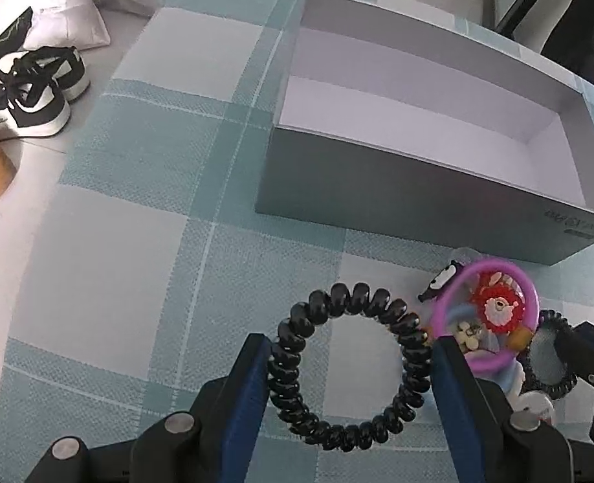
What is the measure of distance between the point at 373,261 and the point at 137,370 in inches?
4.63

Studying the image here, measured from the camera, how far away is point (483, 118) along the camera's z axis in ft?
0.754

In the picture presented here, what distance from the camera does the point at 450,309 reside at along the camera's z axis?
0.577 ft

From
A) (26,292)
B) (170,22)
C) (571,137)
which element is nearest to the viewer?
(26,292)

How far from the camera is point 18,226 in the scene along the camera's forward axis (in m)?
0.569

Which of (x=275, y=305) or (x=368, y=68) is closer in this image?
(x=275, y=305)

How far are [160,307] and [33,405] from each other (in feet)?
0.242

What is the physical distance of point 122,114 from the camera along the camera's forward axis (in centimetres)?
19.1

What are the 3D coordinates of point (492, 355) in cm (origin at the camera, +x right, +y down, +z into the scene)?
(8.9, 5.3, 16.4)

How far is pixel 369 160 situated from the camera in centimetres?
14.0

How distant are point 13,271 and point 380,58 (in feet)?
2.091

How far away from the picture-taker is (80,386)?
13.9cm

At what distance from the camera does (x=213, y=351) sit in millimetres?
158

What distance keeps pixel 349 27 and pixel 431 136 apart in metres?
0.082

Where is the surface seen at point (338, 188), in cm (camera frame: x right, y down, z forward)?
(1.7, -2.1, 15.9)

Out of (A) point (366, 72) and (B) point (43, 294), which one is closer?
(B) point (43, 294)

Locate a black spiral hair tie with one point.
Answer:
(350, 368)

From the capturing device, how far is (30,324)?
143mm

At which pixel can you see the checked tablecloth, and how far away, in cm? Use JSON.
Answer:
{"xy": [143, 169], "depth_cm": 18.2}
